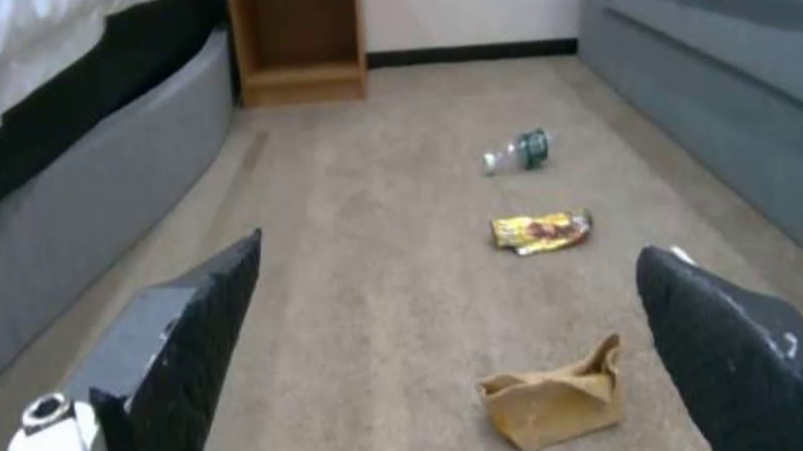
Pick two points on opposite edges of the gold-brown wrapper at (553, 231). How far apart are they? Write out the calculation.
Physical size ~ 18.2 cm
Opposite edges: (495, 239), (591, 227)
Size in the image = sqrt((591 - 495)**2 + (239 - 227)**2) = 97 px
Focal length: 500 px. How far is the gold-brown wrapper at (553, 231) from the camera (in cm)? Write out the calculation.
Distance = focal length * physical size / size in the image = 500 * 18.2 / 97 = 93.8 cm
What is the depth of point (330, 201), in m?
1.09
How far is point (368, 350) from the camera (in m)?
0.73
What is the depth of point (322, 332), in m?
0.77
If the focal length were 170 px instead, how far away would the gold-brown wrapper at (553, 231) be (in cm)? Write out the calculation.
Distance = focal length * physical size / size in the image = 170 * 18.2 / 97 = 31.9 cm
